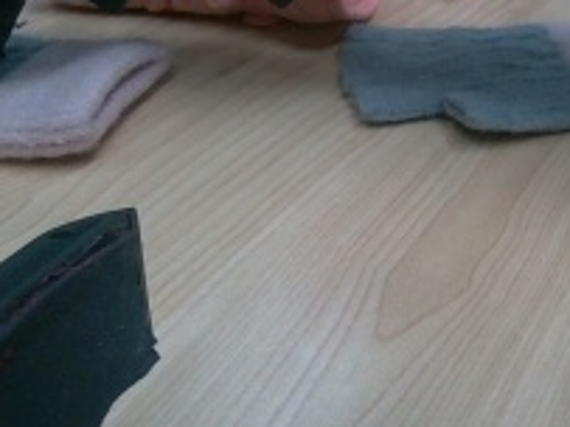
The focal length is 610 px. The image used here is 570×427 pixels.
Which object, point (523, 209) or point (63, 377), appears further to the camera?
point (523, 209)

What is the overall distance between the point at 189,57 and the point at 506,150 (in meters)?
0.16

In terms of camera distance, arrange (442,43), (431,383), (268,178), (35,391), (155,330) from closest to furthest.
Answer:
(35,391), (431,383), (155,330), (268,178), (442,43)

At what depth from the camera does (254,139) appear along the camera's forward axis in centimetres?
24.6

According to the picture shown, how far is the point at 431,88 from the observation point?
0.854 feet

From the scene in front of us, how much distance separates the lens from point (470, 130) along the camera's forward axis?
0.24 meters

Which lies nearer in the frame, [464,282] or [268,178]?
[464,282]

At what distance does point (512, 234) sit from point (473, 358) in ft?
0.18

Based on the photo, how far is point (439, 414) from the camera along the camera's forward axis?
0.464ft

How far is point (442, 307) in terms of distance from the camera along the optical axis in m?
0.17

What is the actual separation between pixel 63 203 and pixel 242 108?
8.4cm

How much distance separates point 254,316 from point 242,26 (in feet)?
0.69

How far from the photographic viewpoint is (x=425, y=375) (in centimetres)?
15.0

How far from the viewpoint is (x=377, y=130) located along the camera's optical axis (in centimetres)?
24.6

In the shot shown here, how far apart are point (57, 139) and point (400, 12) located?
208 mm

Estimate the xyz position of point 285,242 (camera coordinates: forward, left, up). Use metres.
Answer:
(0.195, -0.001, -0.009)

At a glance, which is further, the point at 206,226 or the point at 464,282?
the point at 206,226

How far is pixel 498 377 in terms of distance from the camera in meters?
0.15

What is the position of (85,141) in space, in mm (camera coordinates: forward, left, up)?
(234, 70, 26)

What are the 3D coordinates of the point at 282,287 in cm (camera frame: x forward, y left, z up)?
(17.9, 0.0, -2.2)

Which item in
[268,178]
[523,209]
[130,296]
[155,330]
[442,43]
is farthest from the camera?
[442,43]

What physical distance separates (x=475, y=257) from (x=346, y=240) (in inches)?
1.61

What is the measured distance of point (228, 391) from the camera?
153 millimetres
